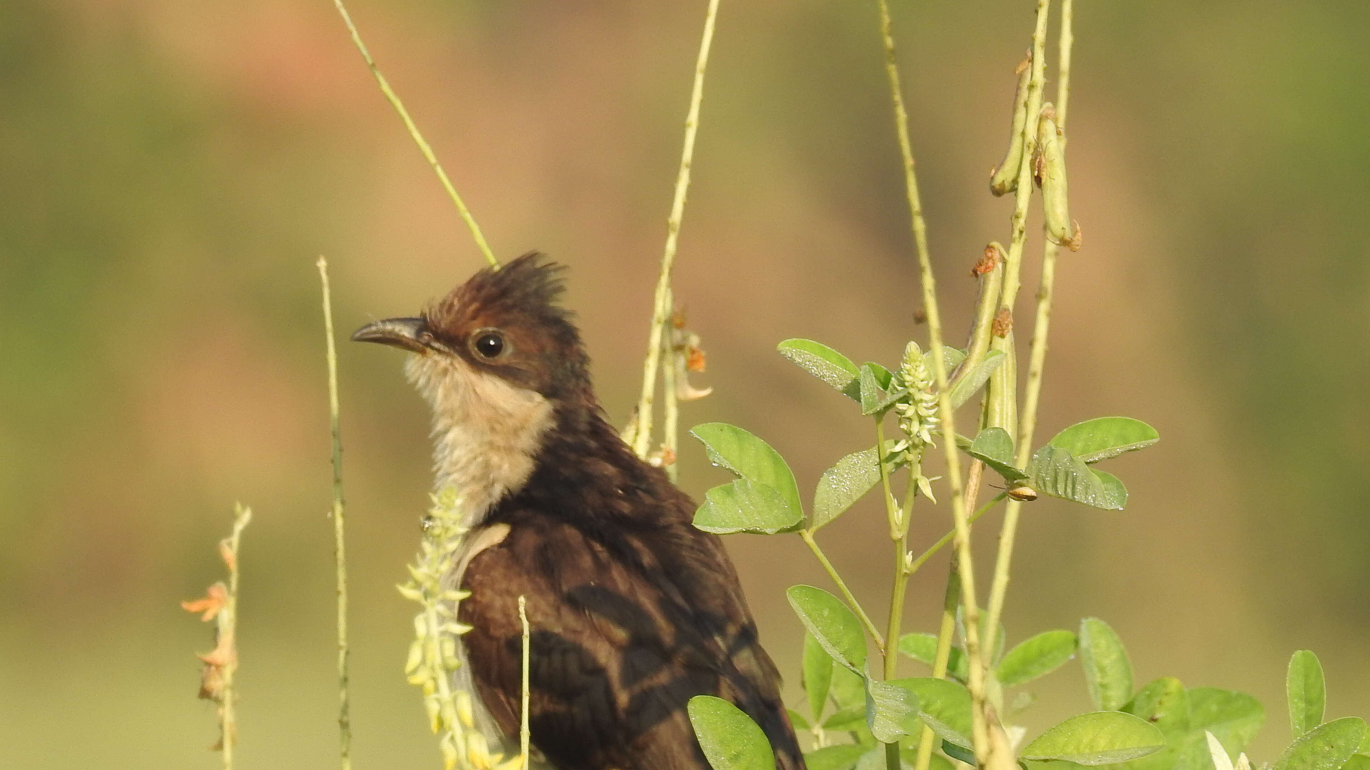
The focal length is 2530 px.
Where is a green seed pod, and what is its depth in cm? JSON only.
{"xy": [1054, 183], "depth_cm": 63.4}
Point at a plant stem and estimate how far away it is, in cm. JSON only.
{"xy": [340, 616], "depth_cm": 70.3}
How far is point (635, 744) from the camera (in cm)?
94.3
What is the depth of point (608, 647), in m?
0.949
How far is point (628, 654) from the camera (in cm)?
94.9
